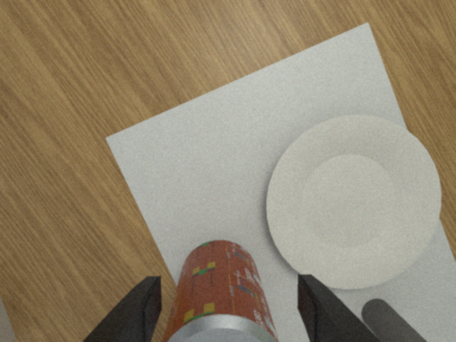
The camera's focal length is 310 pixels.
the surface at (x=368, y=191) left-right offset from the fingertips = 12 cm to the right
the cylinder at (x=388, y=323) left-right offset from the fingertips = 13 cm to the right
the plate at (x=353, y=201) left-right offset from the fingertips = 11 cm to the right
